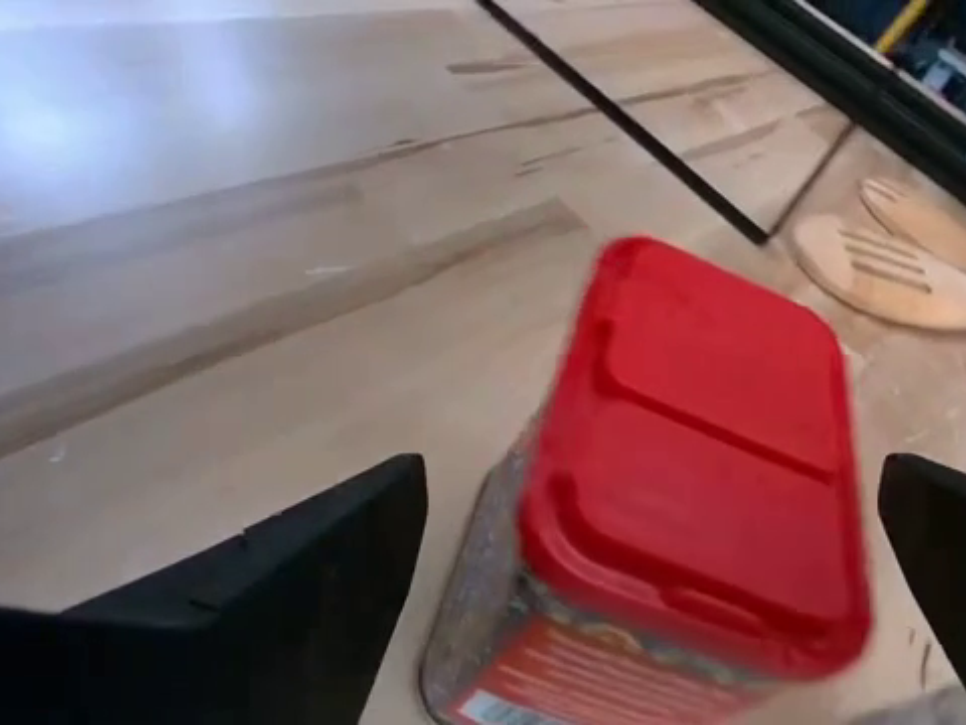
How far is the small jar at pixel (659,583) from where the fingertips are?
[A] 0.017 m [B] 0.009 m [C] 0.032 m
[C] 0.032 m
